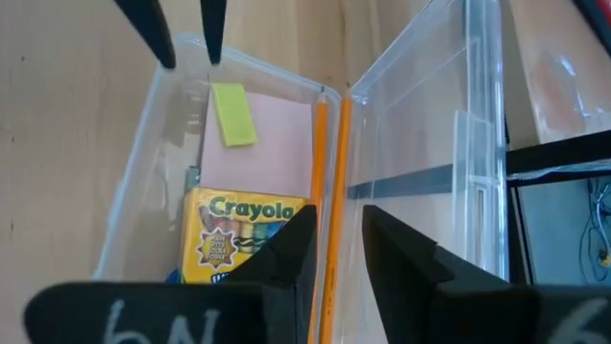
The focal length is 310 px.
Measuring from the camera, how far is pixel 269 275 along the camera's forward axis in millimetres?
62

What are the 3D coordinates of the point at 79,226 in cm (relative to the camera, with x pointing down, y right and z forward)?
(3.0, -12.7, 17.2)

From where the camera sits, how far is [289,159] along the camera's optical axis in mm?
243

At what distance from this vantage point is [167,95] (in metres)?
0.207

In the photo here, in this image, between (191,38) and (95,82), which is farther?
(191,38)

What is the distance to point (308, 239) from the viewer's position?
7.9cm

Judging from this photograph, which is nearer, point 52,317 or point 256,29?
point 52,317

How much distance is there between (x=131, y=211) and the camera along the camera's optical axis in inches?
7.31

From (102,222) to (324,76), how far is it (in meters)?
0.200

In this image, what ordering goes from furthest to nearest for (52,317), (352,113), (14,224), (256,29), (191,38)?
(352,113), (256,29), (191,38), (14,224), (52,317)

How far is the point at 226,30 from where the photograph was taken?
0.235 metres

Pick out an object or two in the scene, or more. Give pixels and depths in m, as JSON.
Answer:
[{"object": "tiny yellow block", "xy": [232, 113], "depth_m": 0.222}]

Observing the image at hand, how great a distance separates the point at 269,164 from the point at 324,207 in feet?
0.187

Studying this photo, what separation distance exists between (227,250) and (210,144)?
78 mm

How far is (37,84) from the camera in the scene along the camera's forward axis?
174 mm

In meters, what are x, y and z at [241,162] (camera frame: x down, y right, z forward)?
(-0.007, -0.046, 0.222)

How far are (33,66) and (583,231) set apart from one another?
0.655 meters

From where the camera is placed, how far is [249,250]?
179 mm
